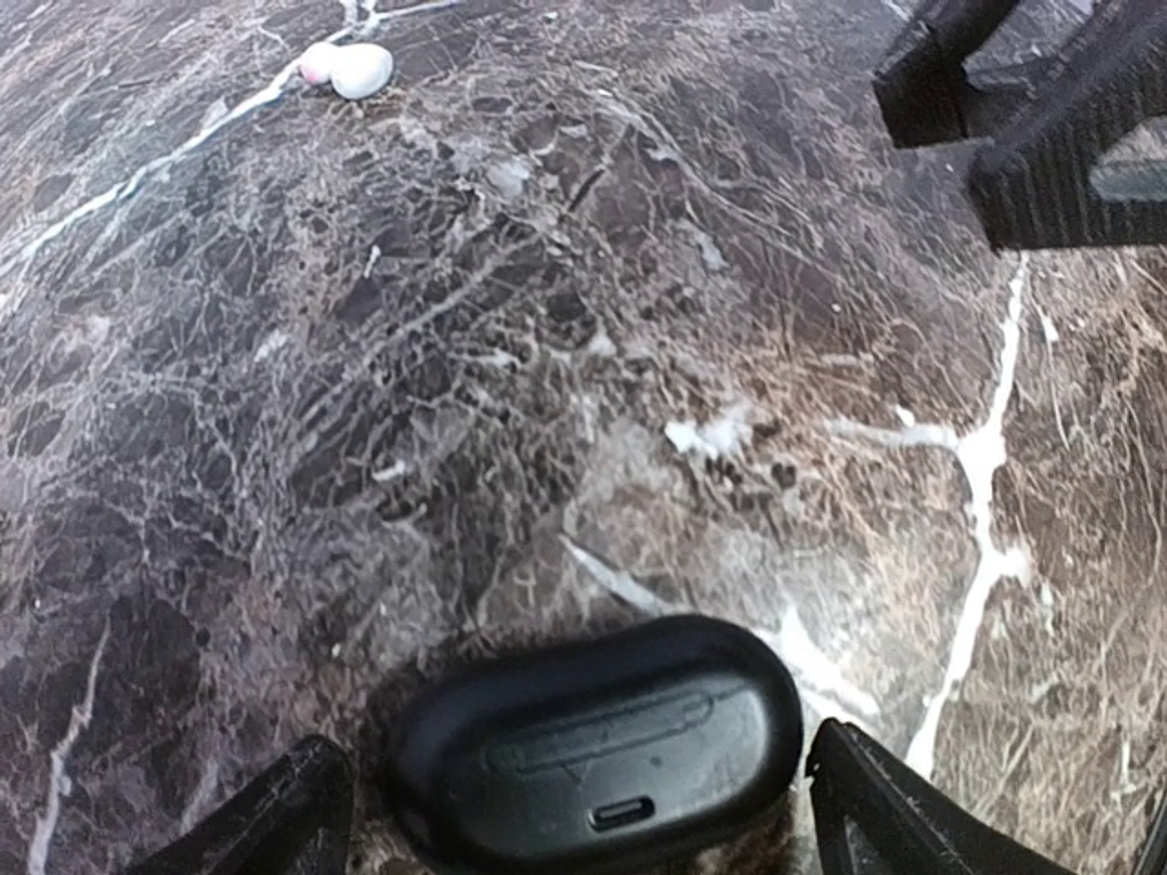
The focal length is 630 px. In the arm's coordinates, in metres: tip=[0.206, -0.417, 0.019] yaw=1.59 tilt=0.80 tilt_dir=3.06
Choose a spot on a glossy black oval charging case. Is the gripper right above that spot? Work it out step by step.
Glossy black oval charging case: pixel (626, 751)
Spot straight below the gripper: (583, 772)
Offset right in the image ≈ 0.004 m
Offset up in the image ≈ 0.005 m
Image right, in the arm's axes = (cos(yaw), sin(yaw)) = (cos(1.59), sin(1.59)) = (-0.019, 1.000)
Image up, in the arm's axes = (-sin(yaw), cos(yaw)) = (-1.000, -0.019)
Move = offset right × image right + offset up × image up = 0.004 × (-0.019, 1.000) + 0.005 × (-1.000, -0.019) = (-0.005, 0.004) m
Target = tip + move = (0.206, -0.417) + (-0.005, 0.004) = (0.201, -0.413) m
Length of the move = √((-0.005)² + 0.004²) = 0.006 m
Lined up (within 0.02 m)? 0.006 < 0.02, so yes
